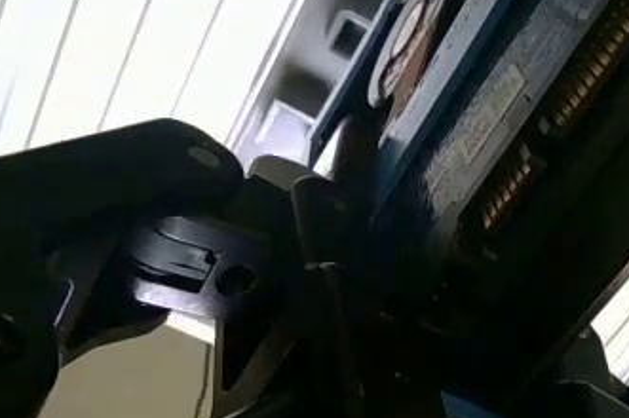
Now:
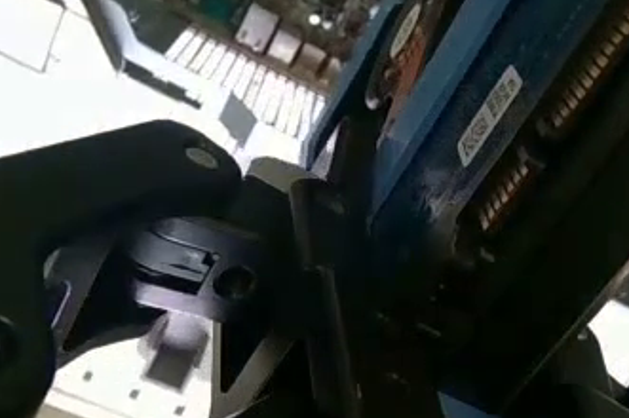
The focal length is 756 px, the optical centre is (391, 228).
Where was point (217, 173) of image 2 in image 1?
on the gripper
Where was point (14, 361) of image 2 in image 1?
on the gripper
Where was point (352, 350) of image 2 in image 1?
on the gripper
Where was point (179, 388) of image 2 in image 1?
hidden
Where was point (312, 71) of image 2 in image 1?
out of view
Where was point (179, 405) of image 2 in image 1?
hidden
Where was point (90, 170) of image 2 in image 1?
on the gripper
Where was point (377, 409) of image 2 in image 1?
on the gripper
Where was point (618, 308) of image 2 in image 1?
out of view
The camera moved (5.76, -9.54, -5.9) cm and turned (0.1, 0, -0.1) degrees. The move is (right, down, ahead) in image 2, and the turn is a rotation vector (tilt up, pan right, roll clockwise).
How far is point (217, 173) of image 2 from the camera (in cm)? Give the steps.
Same point in image 1: it moves with the camera, so can't triangulate
Estimated depth ≈ 10.8 cm
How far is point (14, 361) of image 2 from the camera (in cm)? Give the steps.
Same point in image 1: it moves with the camera, so can't triangulate
Estimated depth ≈ 6.8 cm
